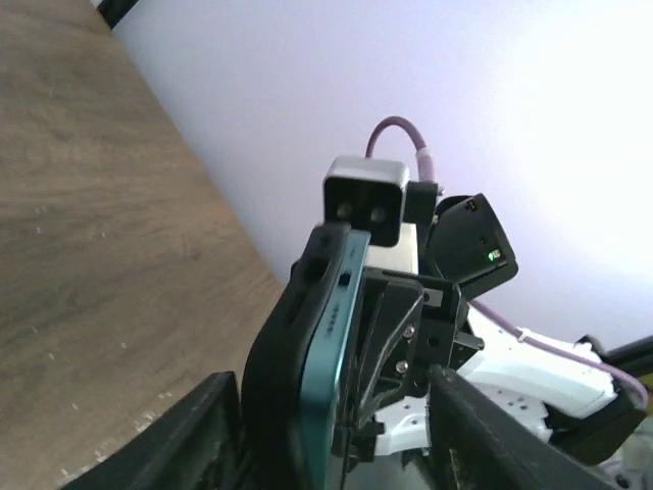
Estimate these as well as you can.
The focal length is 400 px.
depth from camera for the spot at pixel 296,134
Give it in cm. Tell me briefly.
That's 72.6 cm.
Estimate depth: the spot at pixel 558,239. Give it in cm. Tell me briefly.
It's about 66.0 cm away.
How far does the camera sit from the spot at pixel 137,256? Give it in cm. Tell me briefly.
49.2 cm.
Estimate depth: the spot at pixel 563,101. Give it in cm. Tell me briefly.
Roughly 61.0 cm.
Looking at this photo, what's the depth of the spot at pixel 440,295? Give it in cm. Tell me briefly.
Estimated at 23.2 cm.
